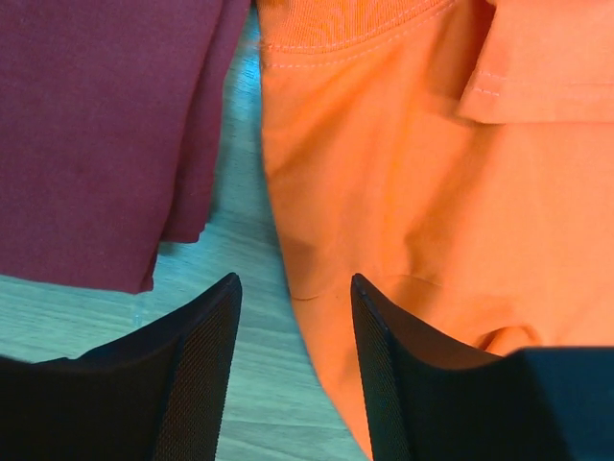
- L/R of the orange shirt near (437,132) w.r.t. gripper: right
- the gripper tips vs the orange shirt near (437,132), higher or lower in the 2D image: lower
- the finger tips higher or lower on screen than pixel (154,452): higher
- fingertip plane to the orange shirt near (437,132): 59 mm
